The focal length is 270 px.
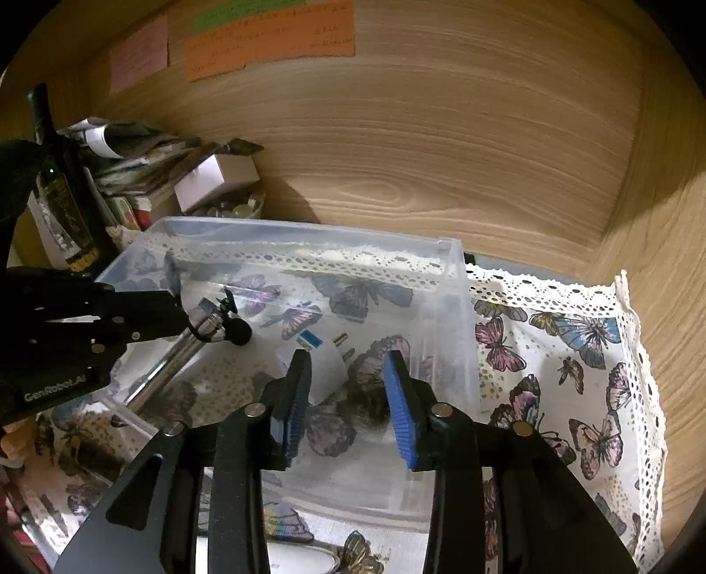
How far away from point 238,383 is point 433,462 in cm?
14.9

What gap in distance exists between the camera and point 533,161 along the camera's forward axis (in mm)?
204

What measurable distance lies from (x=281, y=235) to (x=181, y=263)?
137 millimetres

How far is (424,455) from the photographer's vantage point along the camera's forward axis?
0.06 metres

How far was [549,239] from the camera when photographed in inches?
9.96

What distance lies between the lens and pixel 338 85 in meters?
0.21

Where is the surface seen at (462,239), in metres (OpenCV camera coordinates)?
(0.134, -0.061, 0.290)

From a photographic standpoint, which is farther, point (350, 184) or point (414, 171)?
point (350, 184)

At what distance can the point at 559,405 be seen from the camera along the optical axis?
0.478ft

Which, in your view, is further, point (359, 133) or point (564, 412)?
point (359, 133)

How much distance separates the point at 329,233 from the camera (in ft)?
0.60

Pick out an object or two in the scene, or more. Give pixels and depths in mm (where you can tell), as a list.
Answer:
- bin [458,309]: 131 mm
- dark bottle [65,211]
- pale box [215,178]: 227 mm
- wooden alcove [441,154]: 233 mm

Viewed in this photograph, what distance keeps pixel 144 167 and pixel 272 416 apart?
271 millimetres

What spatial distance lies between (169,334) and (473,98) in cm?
30.5

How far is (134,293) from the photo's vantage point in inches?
4.95

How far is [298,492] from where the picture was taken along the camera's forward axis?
121 mm

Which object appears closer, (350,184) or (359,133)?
(359,133)

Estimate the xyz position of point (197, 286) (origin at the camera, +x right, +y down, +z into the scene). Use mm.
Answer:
(-148, -6, 243)
